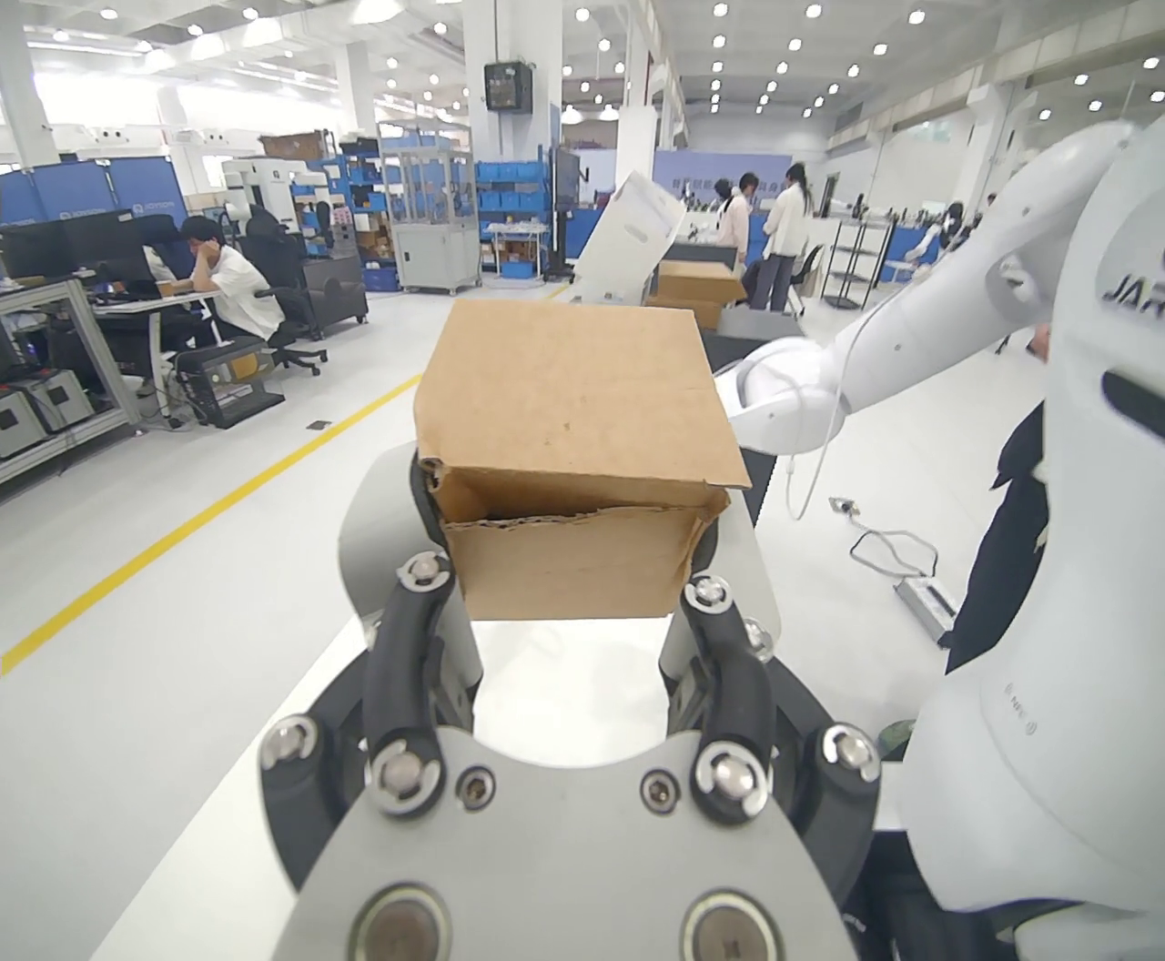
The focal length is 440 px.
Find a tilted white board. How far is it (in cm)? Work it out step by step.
Location: (637, 227)
Edges: (592, 230), (658, 262)
Size in the image = sqrt((658 - 592)^2 + (262 - 230)^2) = 73 px
Real size: about 20.0 cm
Depth = focal length * real size / size in the image = 440 * 20.0 / 73 = 120.5 cm
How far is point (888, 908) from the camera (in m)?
0.68
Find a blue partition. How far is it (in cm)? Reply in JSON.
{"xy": [137, 186], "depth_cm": 415.4}
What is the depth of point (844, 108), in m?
6.22
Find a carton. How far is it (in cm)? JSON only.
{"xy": [573, 410], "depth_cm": 10.7}
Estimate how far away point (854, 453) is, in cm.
255.9
